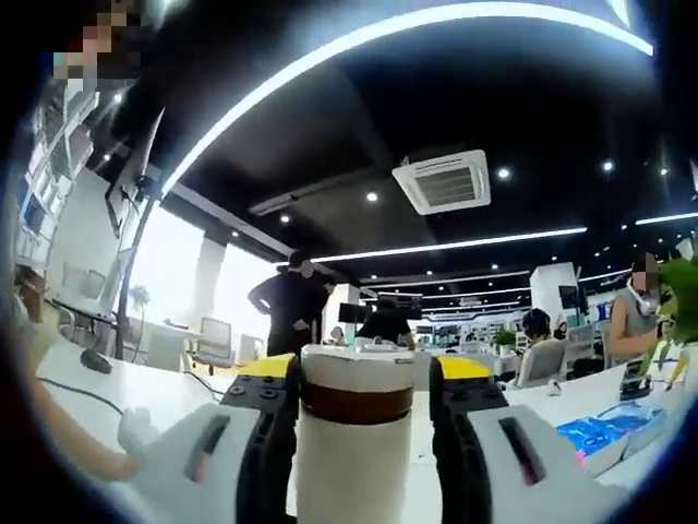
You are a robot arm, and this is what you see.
From where the picture was taken, point <182, 191> is about 10.1 ft away.
Given point <221, 122> and point <407, 262>, the farther one from the lens is point <407, 262>.
Looking through the camera, point <489, 255> is about 15.3 ft away.
From where the picture was taken, point <426, 435> is about 1.3 ft away.
The z-distance from the camera to point <322, 192> is 10.7 ft.
The distance separating point <298, 70> and point <322, 192> is roughly 6.8 ft.
